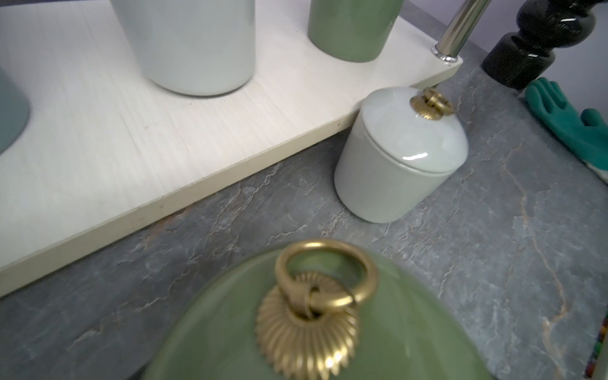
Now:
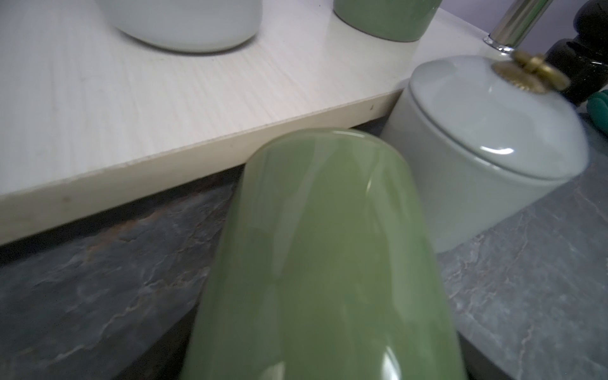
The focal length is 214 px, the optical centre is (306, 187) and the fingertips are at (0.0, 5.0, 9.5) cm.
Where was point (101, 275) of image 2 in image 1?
[159, 254]
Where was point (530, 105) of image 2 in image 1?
[430, 127]
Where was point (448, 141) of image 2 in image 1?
[382, 153]
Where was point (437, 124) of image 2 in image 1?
[375, 142]
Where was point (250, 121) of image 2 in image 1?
[258, 147]
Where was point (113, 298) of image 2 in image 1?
[171, 269]
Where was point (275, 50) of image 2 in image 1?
[266, 84]
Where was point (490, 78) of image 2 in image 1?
[408, 109]
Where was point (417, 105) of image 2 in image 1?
[365, 127]
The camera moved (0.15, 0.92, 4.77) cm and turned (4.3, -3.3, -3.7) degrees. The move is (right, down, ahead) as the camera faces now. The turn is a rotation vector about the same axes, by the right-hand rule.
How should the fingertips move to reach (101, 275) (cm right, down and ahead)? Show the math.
Same point in image 1: (159, 254)
Lens distortion: small
Without the rotation = (159, 254) rotated by (-4.3, 3.3, 3.7) degrees = (169, 260)
Parallax in x = 169 - 101 = 68 px
Pixels from centre = 169 - 306 = -137 px
Depth = (focal length * move right - pixels from centre * move ahead) / parallax = (214 * 0.15 - (-137) * 4.77) / 68 = (32.1 - (-653.49)) / 68 = 685.59 / 68 = 10.1 cm
Right of the camera ~ -9.7 cm
Down from the camera ~ 3.9 cm
Offset = (right, down, depth) - fingertips = (-9.7, 3.9, 10.1) - (0.0, 5.0, 9.5) = (-9.7, -1.1, 0.6) cm
Would the fingertips close on that exact spot? no
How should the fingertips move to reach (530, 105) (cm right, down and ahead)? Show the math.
Same point in image 1: (430, 127)
Lens distortion: small
Without the rotation = (430, 127) rotated by (-4.3, 3.3, 3.7) degrees = (448, 151)
Parallax in x = 448 - 530 = -82 px
Pixels from centre = 448 - 306 = 142 px
Depth = (focal length * move right - pixels from centre * move ahead) / parallax = (214 * 0.15 - 142 * 4.77) / (-82) = (32.1 - 677.34) / (-82) = -645.24 / (-82) = 7.9 cm
Right of the camera = (x - centre x) * depth / focal length = (530 - 306) * 7.9 / 214 = 8.3 cm
Down from the camera = (y - centre y) * depth / focal length = (105 - 187) * 7.9 / 214 = -3.0 cm
Offset = (right, down, depth) - fingertips = (8.3, -3.0, 7.9) - (0.0, 5.0, 9.5) = (8.3, -8.0, -1.6) cm
Would the fingertips close on that exact spot? no
